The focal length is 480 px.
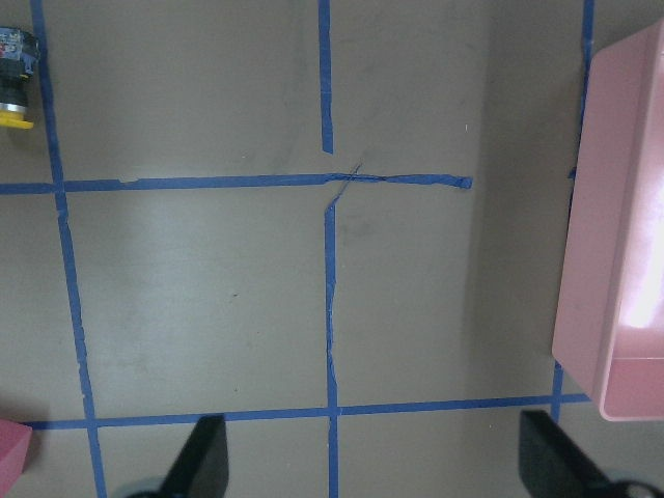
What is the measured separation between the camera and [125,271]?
1.489ft

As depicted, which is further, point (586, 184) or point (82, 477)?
point (82, 477)

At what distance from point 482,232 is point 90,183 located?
1.208 ft

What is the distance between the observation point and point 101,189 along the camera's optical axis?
43.6 centimetres

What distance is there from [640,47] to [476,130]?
5.40 inches

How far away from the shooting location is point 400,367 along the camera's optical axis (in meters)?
0.492

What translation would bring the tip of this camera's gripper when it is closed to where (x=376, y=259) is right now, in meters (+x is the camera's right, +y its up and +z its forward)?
(0.029, 0.049, 0.306)

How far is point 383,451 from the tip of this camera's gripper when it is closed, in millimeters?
386

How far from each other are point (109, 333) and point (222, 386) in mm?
121

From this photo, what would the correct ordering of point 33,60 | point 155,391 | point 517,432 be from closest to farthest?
point 33,60 < point 155,391 < point 517,432

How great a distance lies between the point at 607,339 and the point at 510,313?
0.104 m

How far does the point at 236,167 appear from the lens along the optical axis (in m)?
0.440

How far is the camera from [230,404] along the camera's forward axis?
0.489 m

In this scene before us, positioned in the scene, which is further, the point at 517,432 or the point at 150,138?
the point at 517,432

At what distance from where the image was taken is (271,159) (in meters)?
0.440

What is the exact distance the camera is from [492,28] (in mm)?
427

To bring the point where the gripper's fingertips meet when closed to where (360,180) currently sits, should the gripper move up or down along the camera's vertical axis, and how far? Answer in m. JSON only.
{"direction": "up", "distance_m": 0.124}

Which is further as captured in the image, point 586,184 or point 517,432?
point 517,432

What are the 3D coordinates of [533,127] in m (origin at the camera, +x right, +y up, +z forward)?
(0.187, 0.115, 0.448)

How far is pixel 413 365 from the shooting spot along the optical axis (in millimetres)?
492

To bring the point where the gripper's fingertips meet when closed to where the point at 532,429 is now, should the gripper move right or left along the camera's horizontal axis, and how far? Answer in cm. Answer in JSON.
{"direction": "right", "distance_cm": 4.4}

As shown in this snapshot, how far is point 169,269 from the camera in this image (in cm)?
45.6

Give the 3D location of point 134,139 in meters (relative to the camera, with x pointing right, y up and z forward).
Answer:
(-0.177, 0.099, 0.429)

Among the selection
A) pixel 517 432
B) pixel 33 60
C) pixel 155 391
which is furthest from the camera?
pixel 517 432

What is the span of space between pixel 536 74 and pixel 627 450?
1.369 ft

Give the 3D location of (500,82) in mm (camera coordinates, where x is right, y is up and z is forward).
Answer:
(152, 153, 438)

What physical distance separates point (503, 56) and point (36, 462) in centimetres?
60.5
